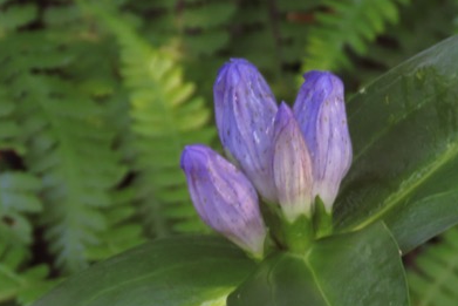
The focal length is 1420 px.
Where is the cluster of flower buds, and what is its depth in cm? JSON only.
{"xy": [272, 160], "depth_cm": 32.5}
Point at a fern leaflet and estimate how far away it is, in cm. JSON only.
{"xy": [63, 145], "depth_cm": 46.7}
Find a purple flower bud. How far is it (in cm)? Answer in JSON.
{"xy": [246, 121], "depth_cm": 33.2}
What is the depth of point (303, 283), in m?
0.319
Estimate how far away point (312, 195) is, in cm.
33.4
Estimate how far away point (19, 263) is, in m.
0.451
